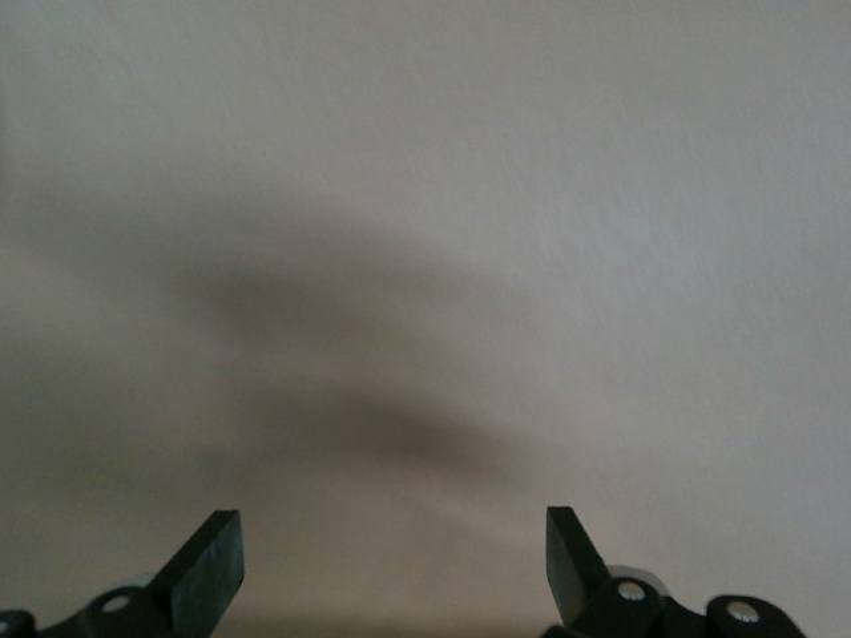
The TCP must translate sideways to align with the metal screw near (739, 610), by 3 in right.
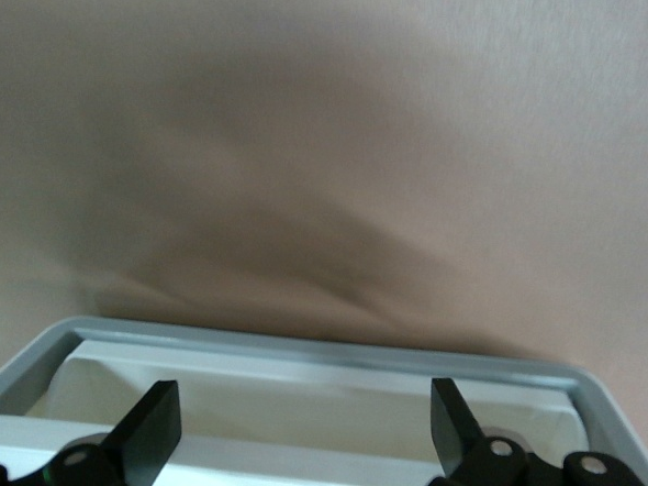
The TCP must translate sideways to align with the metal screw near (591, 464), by 3 in right.
